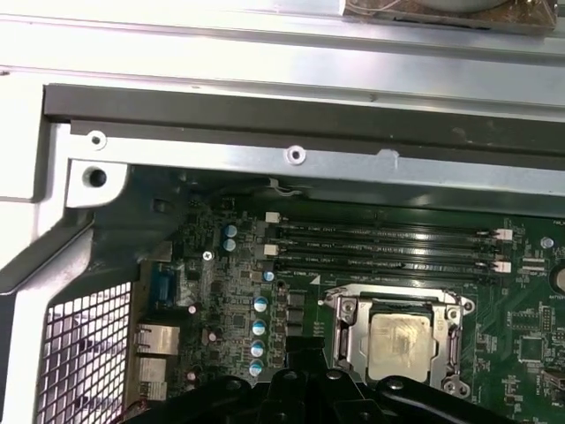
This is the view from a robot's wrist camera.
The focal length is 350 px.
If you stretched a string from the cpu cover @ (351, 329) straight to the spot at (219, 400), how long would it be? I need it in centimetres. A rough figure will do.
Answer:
Around 14 centimetres.
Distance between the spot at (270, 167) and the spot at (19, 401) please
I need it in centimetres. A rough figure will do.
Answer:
Around 10 centimetres.
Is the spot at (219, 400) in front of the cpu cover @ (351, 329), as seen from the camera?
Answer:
Yep.
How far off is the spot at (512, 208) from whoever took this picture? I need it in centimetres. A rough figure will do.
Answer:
Around 22 centimetres.
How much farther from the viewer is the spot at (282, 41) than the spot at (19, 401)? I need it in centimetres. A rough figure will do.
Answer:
Around 17 centimetres.
